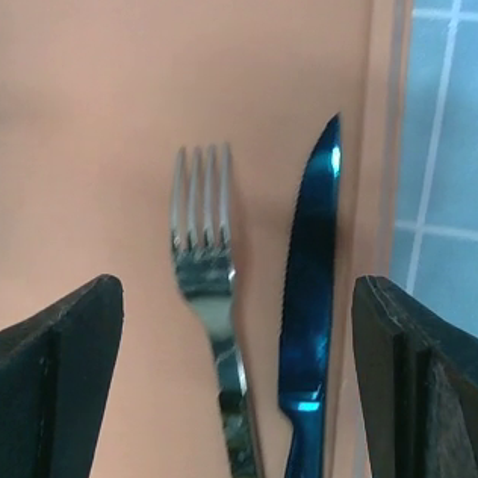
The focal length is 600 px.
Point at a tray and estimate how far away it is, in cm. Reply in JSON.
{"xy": [88, 12], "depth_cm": 26.7}
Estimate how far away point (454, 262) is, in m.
0.234
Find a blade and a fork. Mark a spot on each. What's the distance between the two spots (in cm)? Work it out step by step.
Blade: pixel (309, 277), depth ≈ 23.0 cm
Fork: pixel (198, 242), depth ≈ 23.7 cm
Gap across the image ≈ 4.5 cm
Depth gap = 23.7 - 23.0 = 0.7 cm
Distance = √(gap across the image² + depth gap²) = √(4.5² + 0.7²) = 4.6 cm
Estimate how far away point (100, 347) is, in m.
0.126
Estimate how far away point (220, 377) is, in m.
0.244
